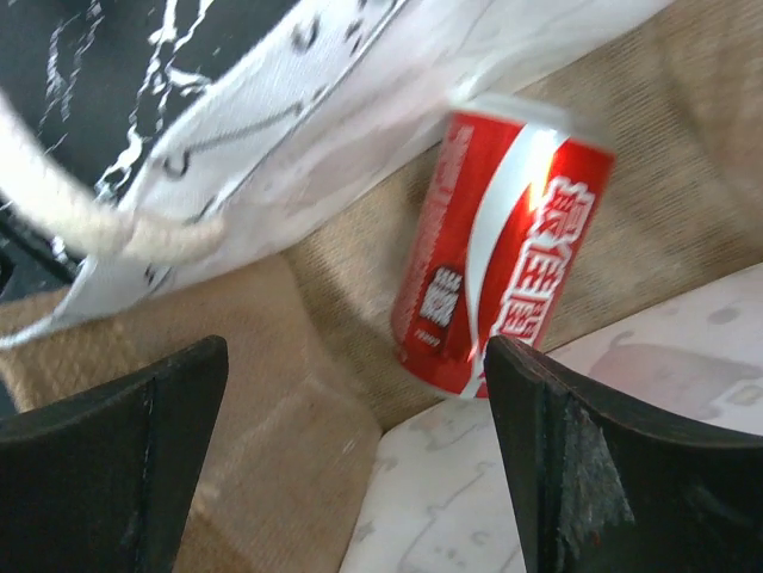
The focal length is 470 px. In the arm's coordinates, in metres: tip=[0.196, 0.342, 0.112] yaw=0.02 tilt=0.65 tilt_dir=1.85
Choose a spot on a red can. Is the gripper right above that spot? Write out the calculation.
Red can: at (520, 178)
Where the gripper would land: (398, 277)
Gap right in the image ≈ 0.050 m
Gap up in the image ≈ 0.051 m
Image right, in the arm's axes = (cos(yaw), sin(yaw)) = (cos(0.02), sin(0.02)) = (1.000, 0.020)
Image up, in the arm's axes = (-sin(yaw), cos(yaw)) = (-0.020, 1.000)
Move = gap right × image right + gap up × image up = 0.050 × (1.000, 0.020) + 0.051 × (-0.020, 1.000) = (0.049, 0.052) m
Goal = tip + move = (0.196, 0.342) + (0.049, 0.052) = (0.245, 0.394) m
Distance to move = √(0.049² + 0.052²) = 0.071 m
Lined up (within 0.02 m)? 0.071 ≥ 0.02, so no
